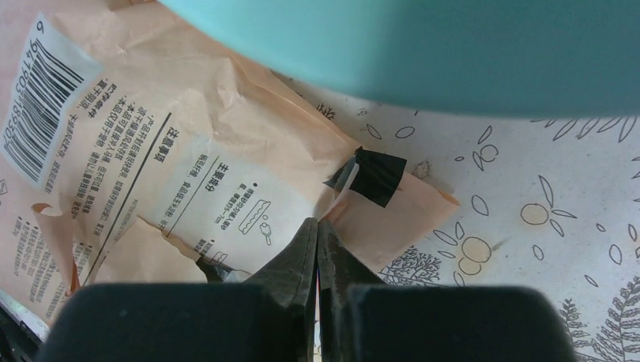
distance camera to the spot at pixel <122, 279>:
0.18 metres
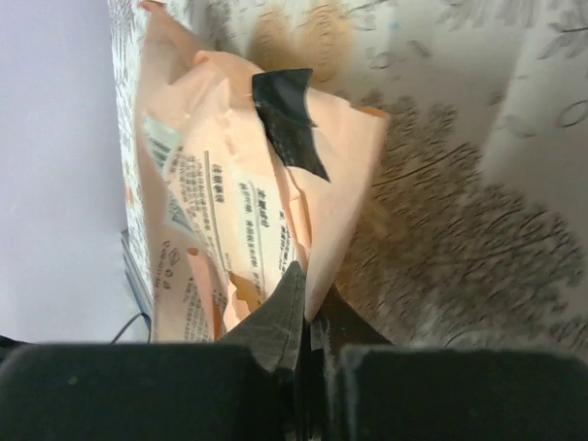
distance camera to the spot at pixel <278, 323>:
0.09 metres
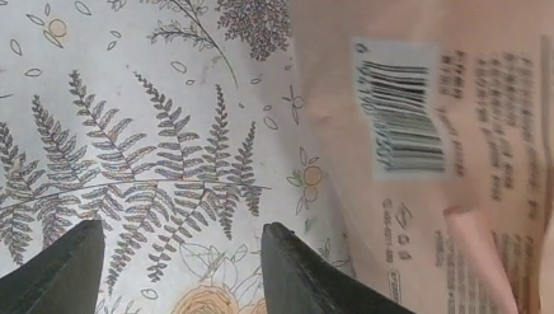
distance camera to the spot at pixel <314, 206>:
0.31 metres
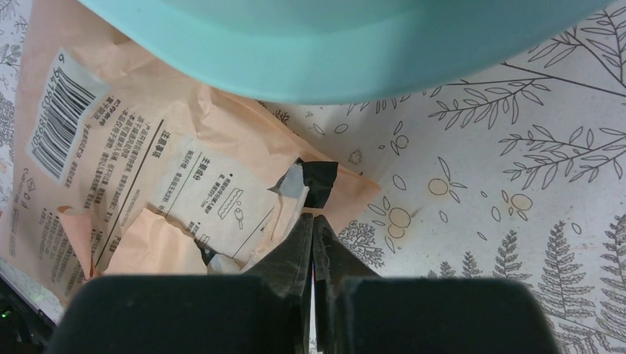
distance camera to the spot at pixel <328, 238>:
0.11 metres
